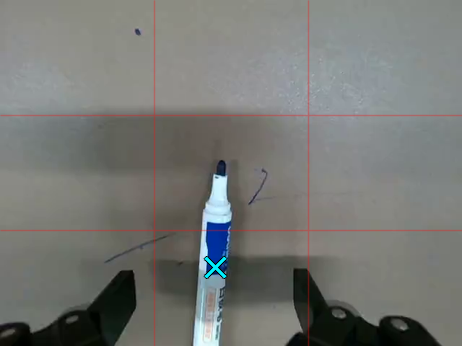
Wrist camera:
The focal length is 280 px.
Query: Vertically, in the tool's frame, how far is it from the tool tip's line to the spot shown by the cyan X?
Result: Up by 0.008m.
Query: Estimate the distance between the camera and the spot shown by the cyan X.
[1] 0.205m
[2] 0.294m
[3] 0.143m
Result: [3] 0.143m
